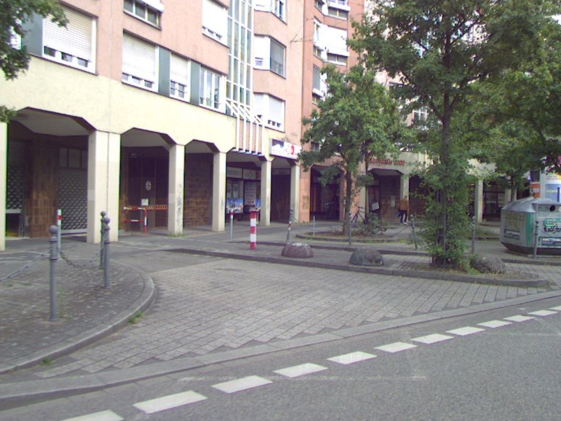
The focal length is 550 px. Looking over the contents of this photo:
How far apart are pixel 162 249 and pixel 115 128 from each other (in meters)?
4.07

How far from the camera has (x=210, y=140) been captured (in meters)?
21.4

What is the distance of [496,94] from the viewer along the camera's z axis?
18.7m

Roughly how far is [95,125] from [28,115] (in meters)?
1.80

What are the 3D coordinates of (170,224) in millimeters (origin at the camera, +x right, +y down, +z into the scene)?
(-3916, 462, 19366)

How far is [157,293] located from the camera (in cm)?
850

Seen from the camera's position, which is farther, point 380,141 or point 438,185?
point 380,141

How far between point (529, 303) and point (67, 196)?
17739 millimetres

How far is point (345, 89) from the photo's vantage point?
20937mm

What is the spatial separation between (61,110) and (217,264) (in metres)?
6.16

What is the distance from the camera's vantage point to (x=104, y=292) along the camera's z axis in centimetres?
776

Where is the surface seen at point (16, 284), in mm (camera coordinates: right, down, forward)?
(-4084, 1100, 8345)

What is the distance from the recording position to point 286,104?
28.3 meters

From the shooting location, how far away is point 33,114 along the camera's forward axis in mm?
14596

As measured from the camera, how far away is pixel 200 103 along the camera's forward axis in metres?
20.9

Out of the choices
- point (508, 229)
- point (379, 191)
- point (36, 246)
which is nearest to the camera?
point (36, 246)

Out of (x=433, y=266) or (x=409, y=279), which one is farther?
(x=433, y=266)

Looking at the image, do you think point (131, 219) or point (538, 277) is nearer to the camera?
point (538, 277)

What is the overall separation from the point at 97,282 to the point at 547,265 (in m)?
11.2

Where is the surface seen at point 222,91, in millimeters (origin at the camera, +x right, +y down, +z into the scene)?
(-2407, -4677, 22393)

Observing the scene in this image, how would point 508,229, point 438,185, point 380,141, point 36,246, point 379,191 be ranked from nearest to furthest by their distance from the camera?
point 438,185 < point 36,246 < point 508,229 < point 380,141 < point 379,191

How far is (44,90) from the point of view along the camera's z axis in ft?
44.9

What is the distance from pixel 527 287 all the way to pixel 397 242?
26.3 ft
